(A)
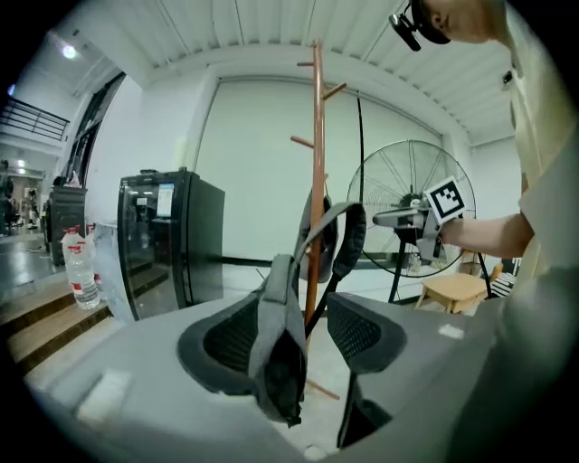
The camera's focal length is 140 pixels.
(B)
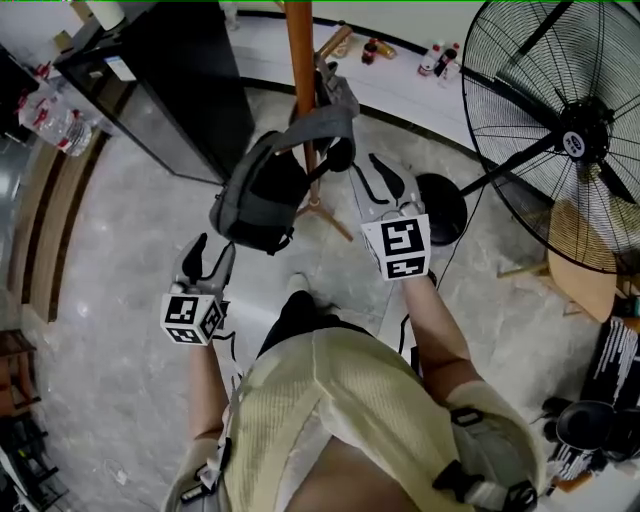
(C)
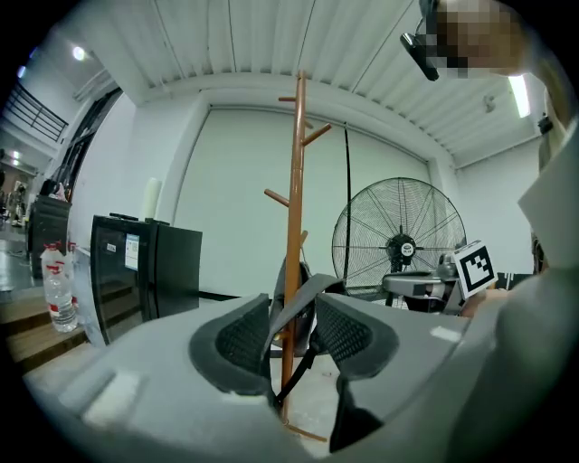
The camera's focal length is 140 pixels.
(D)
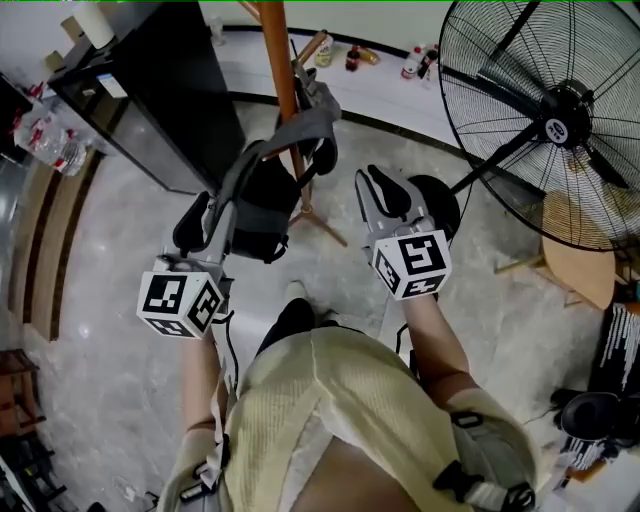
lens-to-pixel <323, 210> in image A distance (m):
0.371
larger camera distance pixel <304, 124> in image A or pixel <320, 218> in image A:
pixel <304, 124> in image A
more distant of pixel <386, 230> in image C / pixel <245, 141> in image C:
pixel <245, 141> in image C
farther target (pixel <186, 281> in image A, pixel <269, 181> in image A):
pixel <269, 181> in image A
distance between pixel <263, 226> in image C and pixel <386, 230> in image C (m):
0.944
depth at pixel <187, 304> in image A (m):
0.417
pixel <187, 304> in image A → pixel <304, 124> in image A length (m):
1.674
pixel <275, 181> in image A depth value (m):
1.230
